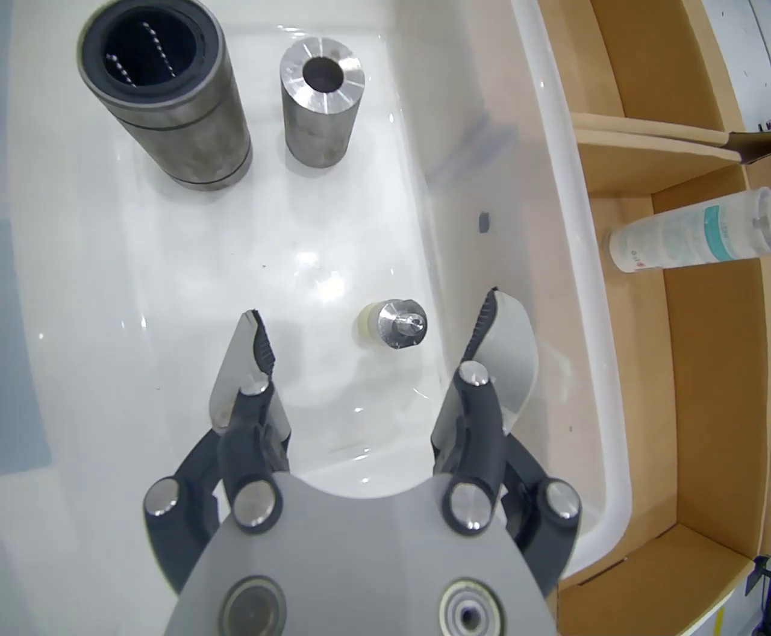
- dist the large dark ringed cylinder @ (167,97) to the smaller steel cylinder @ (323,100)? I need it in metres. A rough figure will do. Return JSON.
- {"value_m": 0.06}
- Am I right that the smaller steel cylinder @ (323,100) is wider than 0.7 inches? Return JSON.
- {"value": true}
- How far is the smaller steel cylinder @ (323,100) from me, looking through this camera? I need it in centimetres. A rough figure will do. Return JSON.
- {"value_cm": 13}
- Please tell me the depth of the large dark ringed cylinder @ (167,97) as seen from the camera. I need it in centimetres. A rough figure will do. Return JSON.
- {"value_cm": 10}
